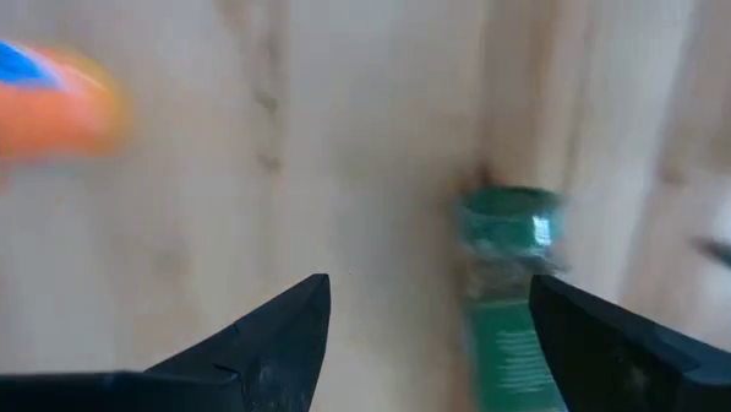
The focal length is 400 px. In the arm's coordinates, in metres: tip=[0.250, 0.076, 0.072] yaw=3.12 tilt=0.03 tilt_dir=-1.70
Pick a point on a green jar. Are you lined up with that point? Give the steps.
Green jar: pixel (505, 305)
Where the gripper would land: (415, 201)
Offset right in the image ~ 0.035 m
Offset up in the image ~ -0.032 m
Image right, in the arm's axes = (cos(yaw), sin(yaw)) = (cos(3.12), sin(3.12)) = (-1.000, 0.022)
Image up, in the arm's axes = (-sin(yaw), cos(yaw)) = (-0.022, -1.000)
Move = offset right * image right + offset up * image up = 0.035 * (-1.000, 0.022) + (-0.032) * (-0.022, -1.000) = (-0.034, 0.033) m
New position = tip + move = (0.250, 0.076) + (-0.034, 0.033) = (0.216, 0.109) m
Distance to move = sqrt((-0.034)**2 + 0.033**2) = 0.047 m
Lined up (within 0.02 m)? 0.047 >= 0.02, so no
